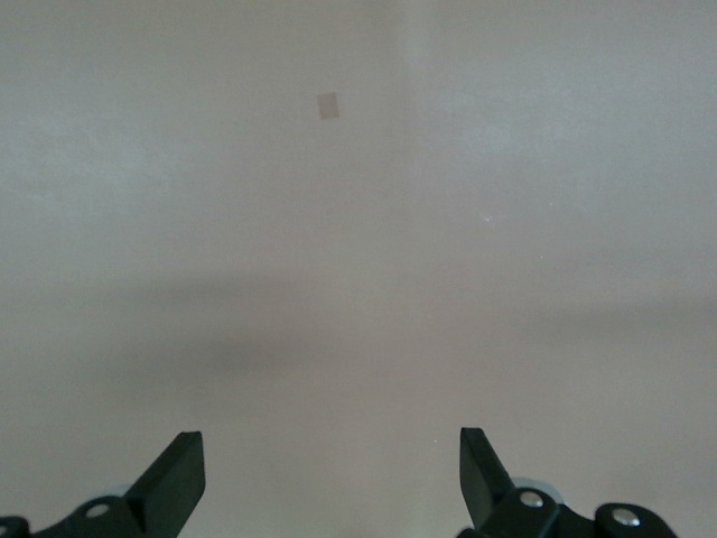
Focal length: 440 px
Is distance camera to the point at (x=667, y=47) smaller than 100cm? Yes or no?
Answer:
yes
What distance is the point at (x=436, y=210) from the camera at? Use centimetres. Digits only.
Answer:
55.3
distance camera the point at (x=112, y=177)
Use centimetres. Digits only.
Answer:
54.6
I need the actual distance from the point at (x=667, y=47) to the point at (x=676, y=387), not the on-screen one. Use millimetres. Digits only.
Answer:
441
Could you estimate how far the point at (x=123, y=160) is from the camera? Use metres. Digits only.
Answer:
0.542
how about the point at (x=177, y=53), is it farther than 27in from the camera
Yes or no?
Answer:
no
